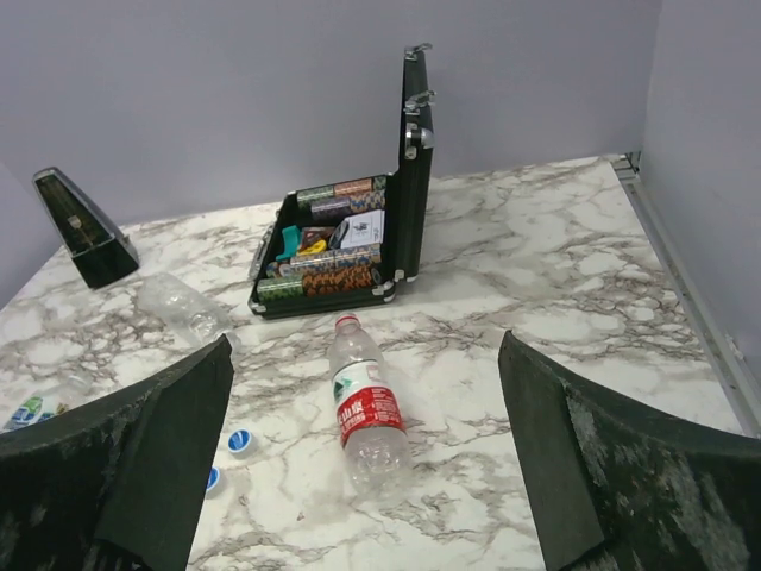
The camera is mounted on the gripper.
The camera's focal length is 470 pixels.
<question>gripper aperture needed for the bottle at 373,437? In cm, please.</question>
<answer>6.0 cm</answer>
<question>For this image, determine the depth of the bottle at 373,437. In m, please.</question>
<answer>0.434 m</answer>
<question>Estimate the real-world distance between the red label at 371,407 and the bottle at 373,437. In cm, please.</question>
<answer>3.2 cm</answer>
